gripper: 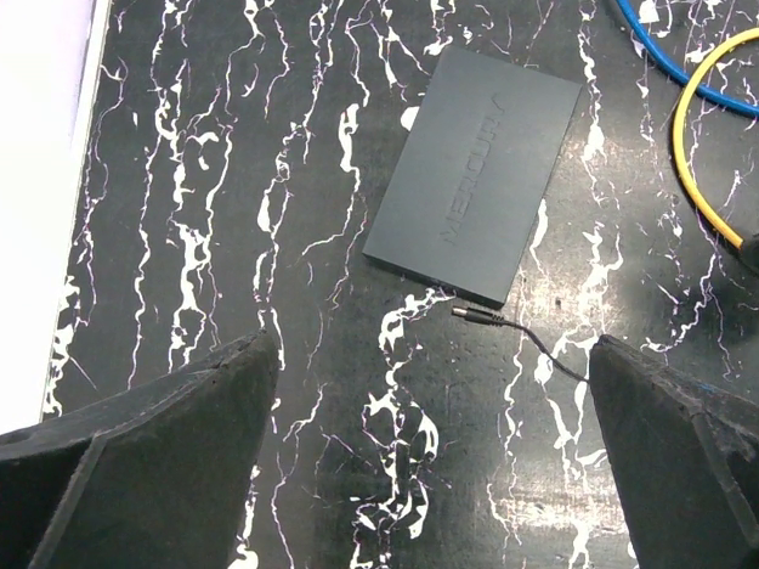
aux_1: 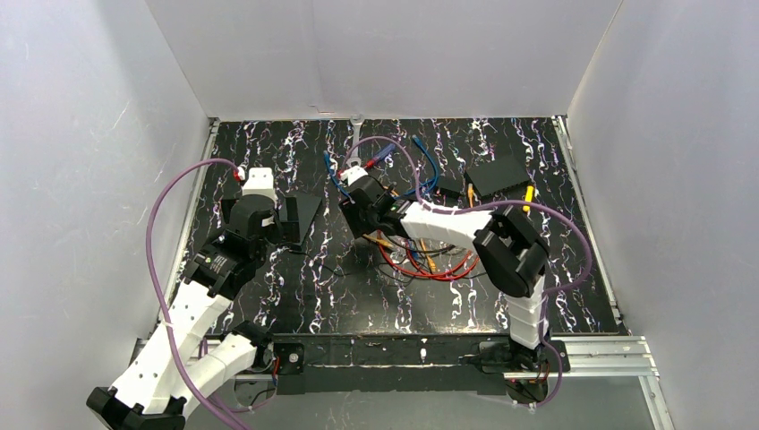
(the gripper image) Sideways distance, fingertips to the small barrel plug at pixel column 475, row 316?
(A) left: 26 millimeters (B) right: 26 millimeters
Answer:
(B) right: 26 millimeters
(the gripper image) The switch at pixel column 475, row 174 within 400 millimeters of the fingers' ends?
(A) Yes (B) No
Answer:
(A) Yes
